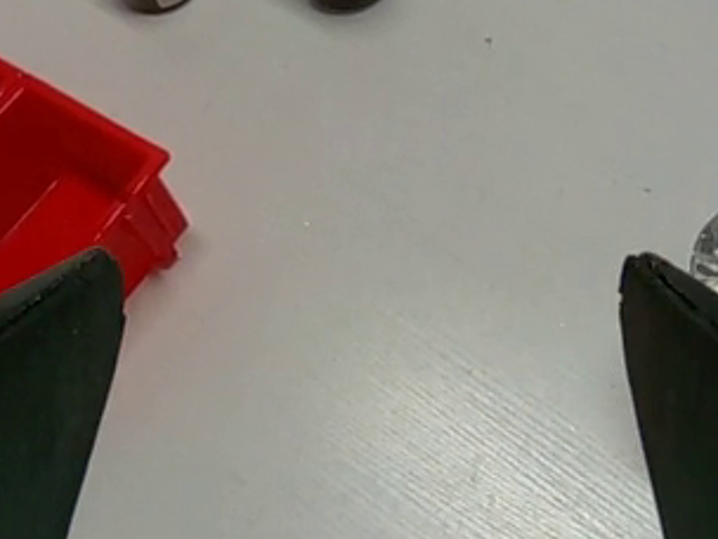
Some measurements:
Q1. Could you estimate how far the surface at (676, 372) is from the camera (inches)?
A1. Around 4.7 in.

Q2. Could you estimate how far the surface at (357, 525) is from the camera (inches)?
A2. Around 19.5 in.

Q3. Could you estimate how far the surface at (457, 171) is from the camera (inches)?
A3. Around 22.7 in.

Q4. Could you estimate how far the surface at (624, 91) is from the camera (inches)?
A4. Around 23.0 in.

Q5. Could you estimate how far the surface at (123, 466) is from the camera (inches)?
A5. Around 20.8 in.

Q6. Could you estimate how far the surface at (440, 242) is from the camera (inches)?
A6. Around 22.0 in.

